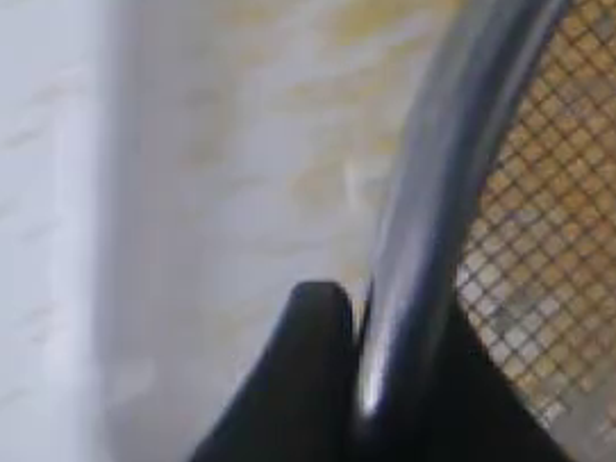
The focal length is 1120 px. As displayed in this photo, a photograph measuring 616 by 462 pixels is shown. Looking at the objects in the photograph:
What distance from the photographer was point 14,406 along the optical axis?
0.217 metres

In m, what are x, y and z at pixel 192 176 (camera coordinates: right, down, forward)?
(-0.021, -0.010, 0.205)

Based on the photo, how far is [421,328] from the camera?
9.8 cm

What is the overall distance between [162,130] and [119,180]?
0.012m

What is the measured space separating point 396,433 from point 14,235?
0.129 metres

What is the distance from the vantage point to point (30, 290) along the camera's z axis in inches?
8.22

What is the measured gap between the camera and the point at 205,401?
21.5 centimetres

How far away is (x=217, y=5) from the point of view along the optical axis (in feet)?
0.647

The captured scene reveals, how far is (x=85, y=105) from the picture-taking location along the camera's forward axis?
0.661 ft

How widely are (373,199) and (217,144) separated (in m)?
0.030

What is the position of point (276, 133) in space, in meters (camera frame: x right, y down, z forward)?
(-0.006, -0.018, 0.203)

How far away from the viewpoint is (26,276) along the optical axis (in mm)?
208

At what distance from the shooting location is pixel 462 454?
8.6cm

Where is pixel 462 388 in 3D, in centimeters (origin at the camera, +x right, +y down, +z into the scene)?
(1.3, 1.3, 9.5)

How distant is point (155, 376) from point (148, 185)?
0.117 feet

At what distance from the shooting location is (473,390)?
9.4 cm

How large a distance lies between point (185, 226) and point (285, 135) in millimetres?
25
